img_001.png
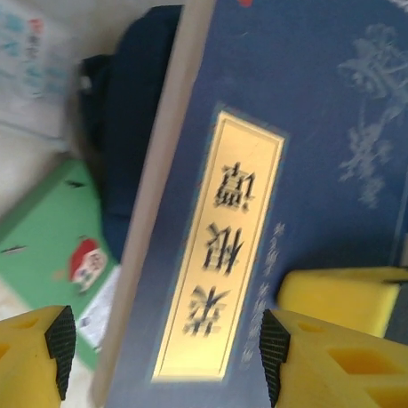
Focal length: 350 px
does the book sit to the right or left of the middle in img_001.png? Right.
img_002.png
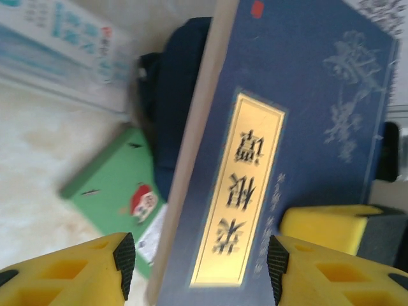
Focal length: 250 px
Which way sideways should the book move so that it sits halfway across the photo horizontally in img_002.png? Left.
